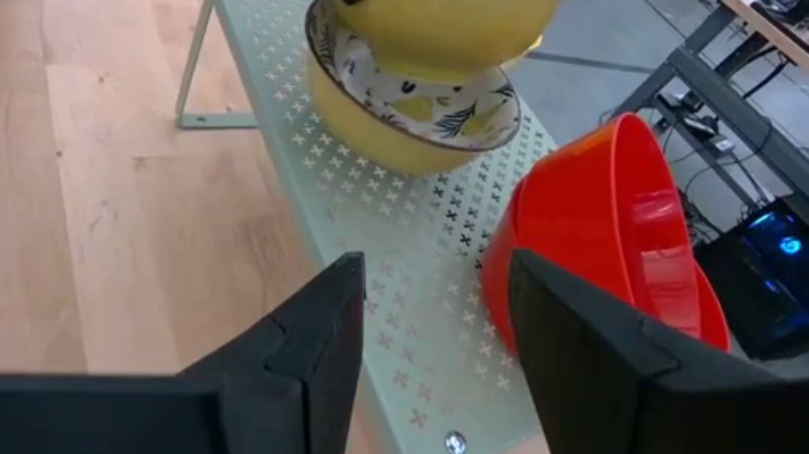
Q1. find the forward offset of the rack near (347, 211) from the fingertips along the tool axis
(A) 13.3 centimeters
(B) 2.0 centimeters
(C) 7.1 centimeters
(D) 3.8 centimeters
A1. A

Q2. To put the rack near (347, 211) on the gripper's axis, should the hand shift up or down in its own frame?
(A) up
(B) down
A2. B

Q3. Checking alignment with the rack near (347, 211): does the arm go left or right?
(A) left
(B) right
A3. A

